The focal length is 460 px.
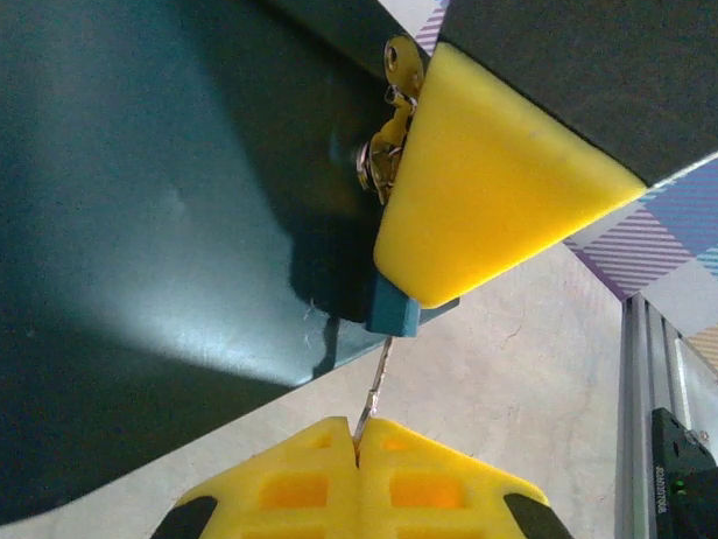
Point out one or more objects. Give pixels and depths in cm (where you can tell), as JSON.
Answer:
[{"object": "padlock", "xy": [396, 315], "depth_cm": 8.4}, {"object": "key", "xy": [377, 382]}]

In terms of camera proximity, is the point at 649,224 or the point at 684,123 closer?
the point at 684,123

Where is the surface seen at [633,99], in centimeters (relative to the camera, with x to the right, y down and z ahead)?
(3.7, -2.3, 6.1)

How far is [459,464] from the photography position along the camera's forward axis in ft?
0.23

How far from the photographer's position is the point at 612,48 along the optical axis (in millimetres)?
61

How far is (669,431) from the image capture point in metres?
0.40

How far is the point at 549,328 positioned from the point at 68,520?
36.5cm

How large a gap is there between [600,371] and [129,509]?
1.277ft

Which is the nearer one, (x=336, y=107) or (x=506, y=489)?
(x=506, y=489)

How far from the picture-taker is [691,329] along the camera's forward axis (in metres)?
0.59

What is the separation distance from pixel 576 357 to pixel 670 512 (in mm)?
126

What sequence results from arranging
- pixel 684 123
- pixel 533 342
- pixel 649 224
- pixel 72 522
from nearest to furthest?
pixel 684 123
pixel 72 522
pixel 533 342
pixel 649 224

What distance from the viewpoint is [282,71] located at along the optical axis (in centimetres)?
8.0

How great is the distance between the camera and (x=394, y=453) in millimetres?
76

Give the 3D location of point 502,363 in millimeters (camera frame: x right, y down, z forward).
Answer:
(104, 68, 330)

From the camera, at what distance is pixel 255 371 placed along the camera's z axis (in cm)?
7.5

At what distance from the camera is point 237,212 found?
0.07m
